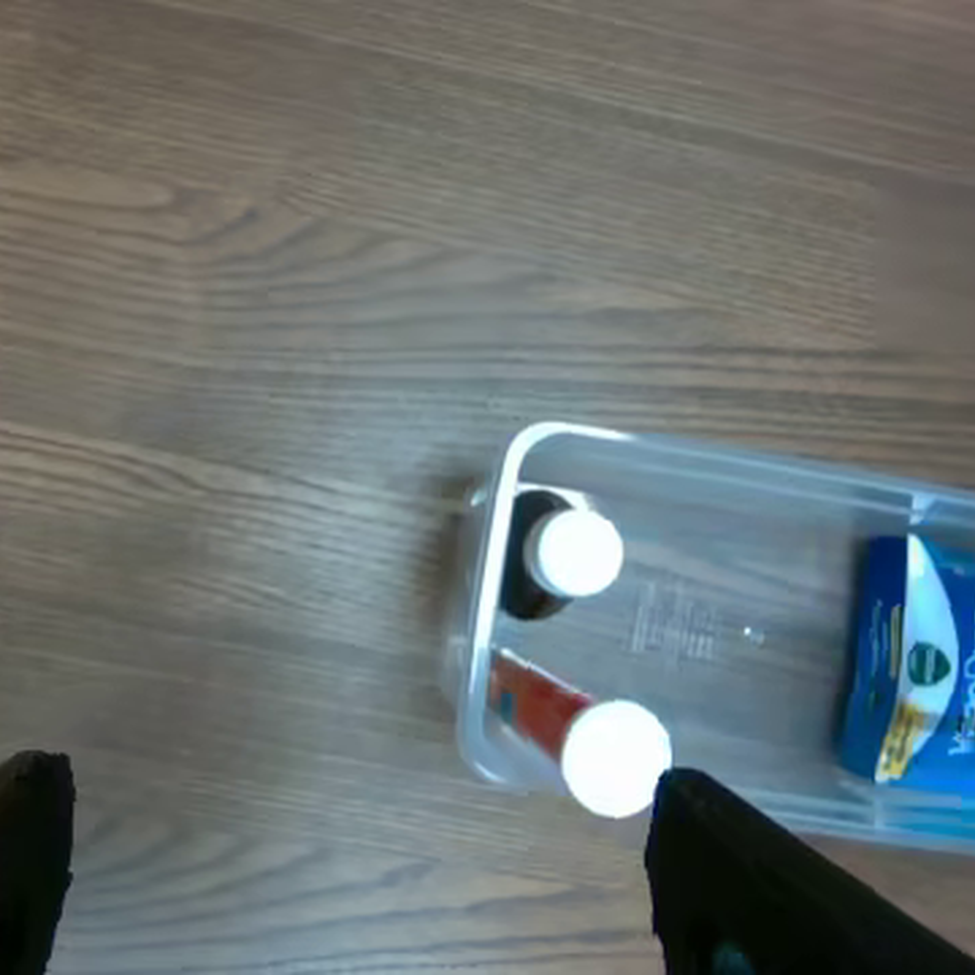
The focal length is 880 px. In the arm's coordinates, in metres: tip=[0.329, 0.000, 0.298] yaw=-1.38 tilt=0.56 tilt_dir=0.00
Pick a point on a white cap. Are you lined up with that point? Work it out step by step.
White cap: at (616, 756)
Going straight down, the gripper lands at: (273, 627)
Gap right in the image ~ 0.101 m
Gap up in the image ~ -0.030 m
Image right, in the arm's axes = (cos(yaw), sin(yaw)) = (cos(-1.38), sin(-1.38)) = (0.190, -0.982)
Image up, in the arm's axes = (-sin(yaw), cos(yaw)) = (0.982, 0.190)
Move = gap right * image right + gap up * image up = 0.101 * (0.190, -0.982) + (-0.030) * (0.982, 0.190) = (-0.010, -0.105) m
New position = tip + move = (0.329, 0.000) + (-0.010, -0.105) = (0.319, -0.105) m
Length of the move = sqrt((-0.010)**2 + (-0.105)**2) = 0.105 m
Lined up (within 0.02 m)? 0.105 >= 0.02, so no
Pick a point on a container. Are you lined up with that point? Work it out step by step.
Container: at (713, 635)
Going straight down, the gripper lands at: (273, 627)
Gap right in the image ~ 0.209 m
Gap up in the image ~ -0.003 m
Image right, in the arm's axes = (cos(yaw), sin(yaw)) = (cos(-1.38), sin(-1.38)) = (0.190, -0.982)
Image up, in the arm's axes = (-sin(yaw), cos(yaw)) = (0.982, 0.190)
Move = gap right * image right + gap up * image up = 0.209 * (0.190, -0.982) + (-0.003) * (0.982, 0.190) = (0.037, -0.206) m
New position = tip + move = (0.329, 0.000) + (0.037, -0.206) = (0.366, -0.206) m
Length of the move = sqrt(0.037**2 + (-0.206)**2) = 0.209 m
Lined up (within 0.02 m)? 0.209 >= 0.02, so no
